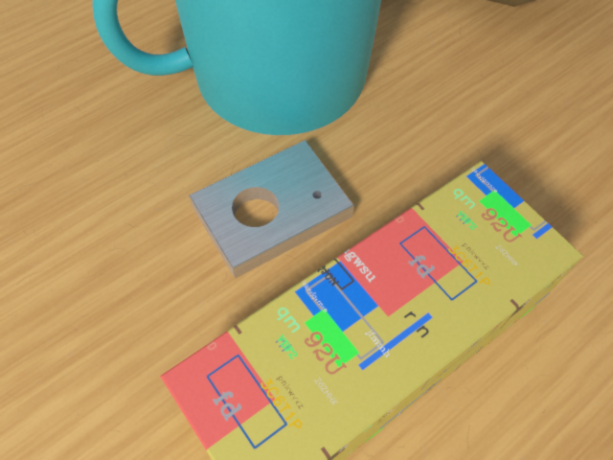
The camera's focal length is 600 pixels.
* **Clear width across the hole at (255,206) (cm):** 2.1
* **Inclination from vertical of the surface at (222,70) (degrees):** 2
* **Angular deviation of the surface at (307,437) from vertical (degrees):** 90
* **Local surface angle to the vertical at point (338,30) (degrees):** 1
